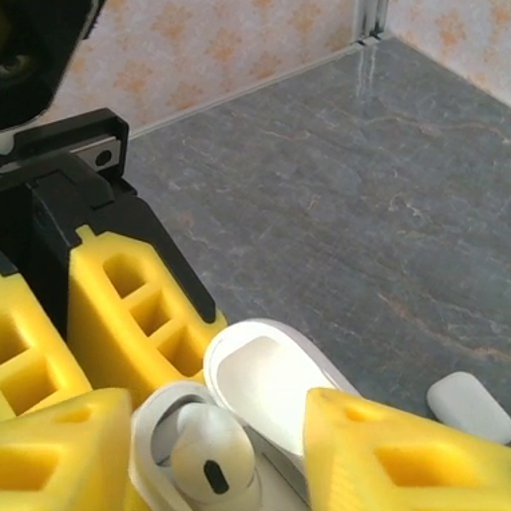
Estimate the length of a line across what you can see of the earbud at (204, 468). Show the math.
Actual size ~ 1.5 cm
Opposite edges: (173, 473), (256, 460)
Size in the image = sqrt((256 - 173)**2 + (473 - 460)**2) = 84 px
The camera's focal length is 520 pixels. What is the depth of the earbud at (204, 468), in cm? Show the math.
Distance from the camera = focal length * actual size / size in the image = 520 * 1.5 / 84 = 9.3 cm
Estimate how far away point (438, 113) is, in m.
0.662
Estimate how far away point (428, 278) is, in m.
0.496
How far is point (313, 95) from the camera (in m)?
0.716
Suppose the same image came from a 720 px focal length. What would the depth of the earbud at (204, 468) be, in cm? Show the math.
Distance from the camera = focal length * actual size / size in the image = 720 * 1.5 / 84 = 12.9 cm
